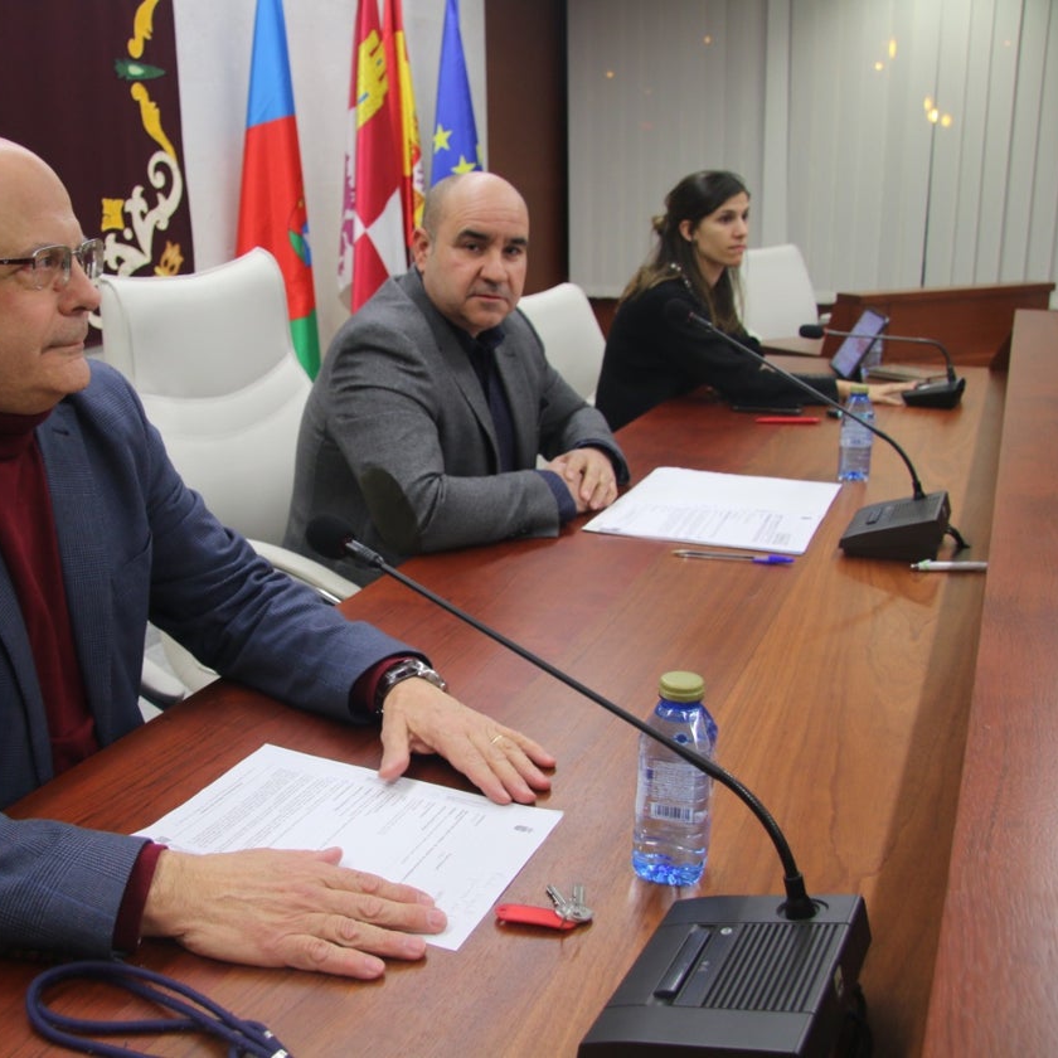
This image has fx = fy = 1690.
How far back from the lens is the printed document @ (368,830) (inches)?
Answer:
Close to 46.8 inches.
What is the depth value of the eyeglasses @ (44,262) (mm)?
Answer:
Estimated at 1291 millimeters.
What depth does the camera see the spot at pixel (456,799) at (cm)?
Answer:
123.1 centimeters from the camera.
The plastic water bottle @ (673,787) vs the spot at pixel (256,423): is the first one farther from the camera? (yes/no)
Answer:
no
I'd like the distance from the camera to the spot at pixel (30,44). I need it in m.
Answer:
Depth: 2.695 meters.
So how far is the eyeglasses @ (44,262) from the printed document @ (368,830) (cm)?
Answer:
Best guess: 49.4 centimeters.
